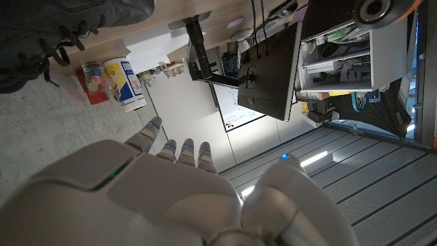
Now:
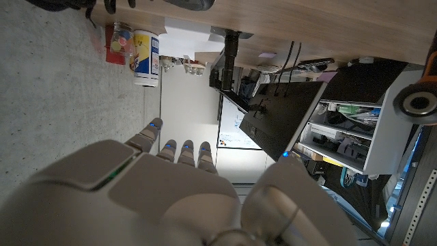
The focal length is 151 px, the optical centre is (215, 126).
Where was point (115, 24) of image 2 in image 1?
[82, 67]
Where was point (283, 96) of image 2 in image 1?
[265, 54]
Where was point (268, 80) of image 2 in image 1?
[247, 46]
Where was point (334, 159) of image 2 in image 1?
[341, 89]
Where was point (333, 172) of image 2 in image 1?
[343, 102]
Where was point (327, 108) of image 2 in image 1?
[316, 44]
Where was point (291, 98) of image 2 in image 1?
[274, 53]
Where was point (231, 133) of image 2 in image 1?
[234, 113]
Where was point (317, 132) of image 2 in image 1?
[314, 72]
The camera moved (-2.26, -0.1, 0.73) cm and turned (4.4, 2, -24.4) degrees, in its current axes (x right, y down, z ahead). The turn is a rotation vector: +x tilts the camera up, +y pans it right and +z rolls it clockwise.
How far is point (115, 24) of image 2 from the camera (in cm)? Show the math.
In image 1: (82, 67)
Lens distortion: small, but non-square pixels can throw off triangulation
Estimated depth: about 57.8 cm
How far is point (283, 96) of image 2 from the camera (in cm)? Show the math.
In image 1: (265, 54)
Lens distortion: small, but non-square pixels can throw off triangulation
Estimated depth: about 82.3 cm
